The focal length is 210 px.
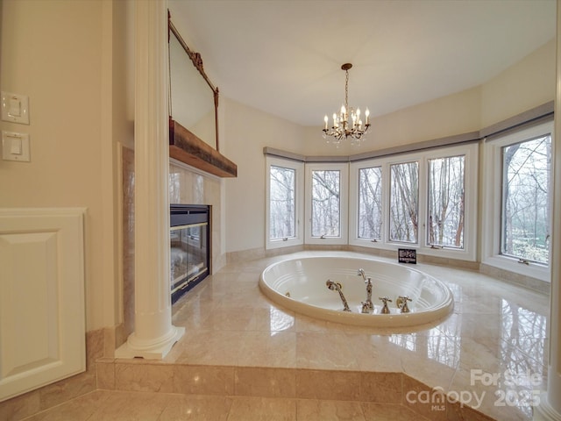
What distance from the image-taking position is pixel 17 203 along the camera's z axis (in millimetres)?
891

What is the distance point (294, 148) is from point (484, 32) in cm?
232

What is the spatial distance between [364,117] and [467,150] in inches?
55.9

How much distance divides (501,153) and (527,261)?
1.14 m

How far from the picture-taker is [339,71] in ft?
7.11

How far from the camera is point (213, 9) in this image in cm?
150

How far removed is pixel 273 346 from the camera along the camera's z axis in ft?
3.80

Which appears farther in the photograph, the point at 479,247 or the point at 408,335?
the point at 479,247

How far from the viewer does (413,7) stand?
1466 mm

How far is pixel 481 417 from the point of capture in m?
0.82

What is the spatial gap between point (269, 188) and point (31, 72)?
242 centimetres

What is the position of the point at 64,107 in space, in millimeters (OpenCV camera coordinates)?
(-1016, -485, 985)

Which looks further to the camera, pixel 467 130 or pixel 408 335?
pixel 467 130

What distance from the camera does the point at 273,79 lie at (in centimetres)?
230

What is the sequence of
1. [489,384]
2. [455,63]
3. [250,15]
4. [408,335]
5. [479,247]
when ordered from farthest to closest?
[479,247]
[455,63]
[250,15]
[408,335]
[489,384]

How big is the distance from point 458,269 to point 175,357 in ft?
10.0

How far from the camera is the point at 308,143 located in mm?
3584

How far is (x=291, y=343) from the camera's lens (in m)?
1.19

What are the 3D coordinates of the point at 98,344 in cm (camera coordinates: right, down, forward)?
(-92, 68, 106)

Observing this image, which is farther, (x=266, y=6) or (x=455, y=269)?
(x=455, y=269)

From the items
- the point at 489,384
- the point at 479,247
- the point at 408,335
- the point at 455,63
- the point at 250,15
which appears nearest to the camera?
the point at 489,384

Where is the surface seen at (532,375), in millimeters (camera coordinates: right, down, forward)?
(1178, 773, 979)

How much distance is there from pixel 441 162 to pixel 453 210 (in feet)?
2.11
